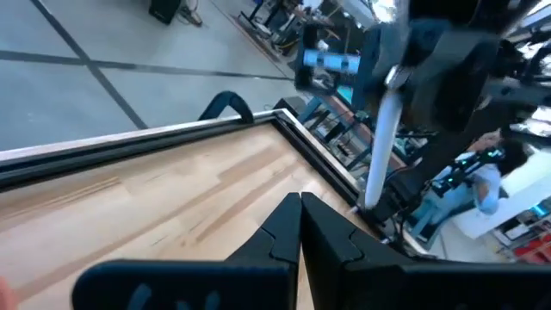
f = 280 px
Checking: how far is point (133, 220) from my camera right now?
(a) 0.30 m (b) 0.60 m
a

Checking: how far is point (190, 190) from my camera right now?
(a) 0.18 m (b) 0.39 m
b

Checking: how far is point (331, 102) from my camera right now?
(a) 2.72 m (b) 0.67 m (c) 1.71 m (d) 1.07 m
c

